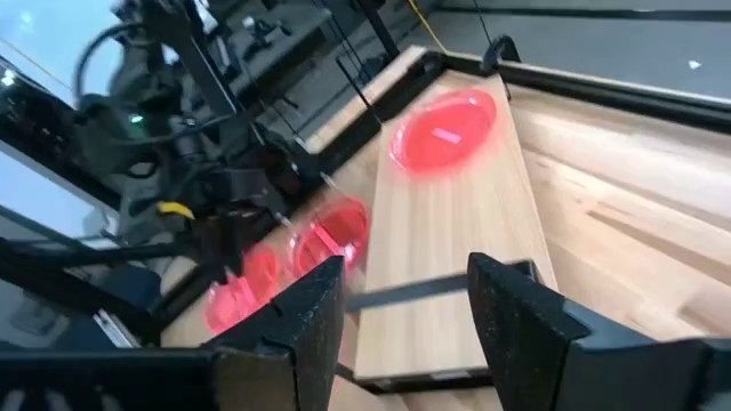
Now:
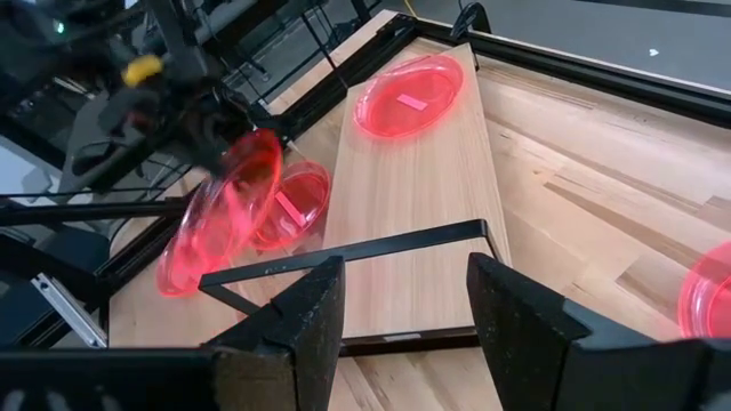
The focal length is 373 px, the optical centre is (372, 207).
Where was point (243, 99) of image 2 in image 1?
[282, 139]
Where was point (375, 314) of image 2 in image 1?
[419, 353]
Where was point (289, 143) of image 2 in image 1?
[327, 179]
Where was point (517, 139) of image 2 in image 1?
[556, 168]
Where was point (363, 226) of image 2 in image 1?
[405, 263]
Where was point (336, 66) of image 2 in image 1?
[369, 103]
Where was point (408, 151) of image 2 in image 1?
[445, 184]
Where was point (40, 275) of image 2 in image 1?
[101, 311]
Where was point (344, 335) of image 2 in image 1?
[390, 372]
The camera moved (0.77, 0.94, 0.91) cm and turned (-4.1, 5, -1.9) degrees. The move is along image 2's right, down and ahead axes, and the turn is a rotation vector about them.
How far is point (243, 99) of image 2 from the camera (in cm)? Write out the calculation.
Match in image 1: (282, 139)
Lens distortion: small
Without the rotation = (282, 139) rotated by (4.1, -5, 1.9) degrees = (248, 105)
Shift in y = 105 - 99 = 6 px, too small to triangulate
Depth by eye ~ 61.9 cm
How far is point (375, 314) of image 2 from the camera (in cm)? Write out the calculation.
Match in image 1: (419, 353)
Lens distortion: small
Without the rotation = (419, 353) rotated by (4.1, -5, 1.9) degrees = (381, 323)
Shift in y = 323 - 314 = 9 px, too small to triangulate
Depth by eye ~ 34.1 cm
